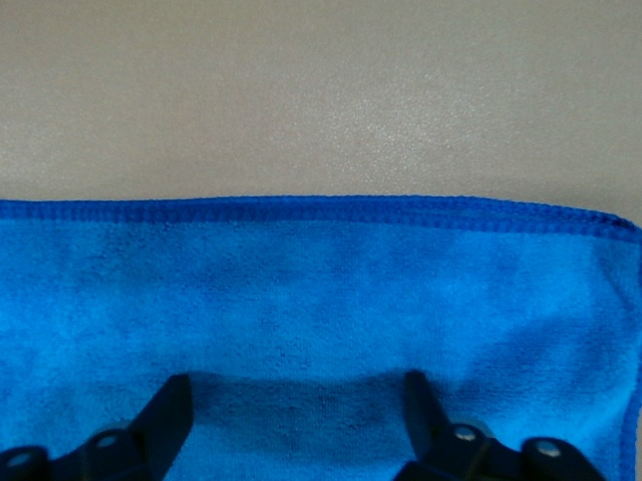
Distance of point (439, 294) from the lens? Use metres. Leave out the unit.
0.142
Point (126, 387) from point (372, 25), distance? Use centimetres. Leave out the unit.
16.3
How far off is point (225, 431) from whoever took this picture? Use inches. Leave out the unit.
5.9
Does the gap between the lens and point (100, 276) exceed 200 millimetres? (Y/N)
N
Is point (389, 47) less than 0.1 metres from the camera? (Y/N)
N
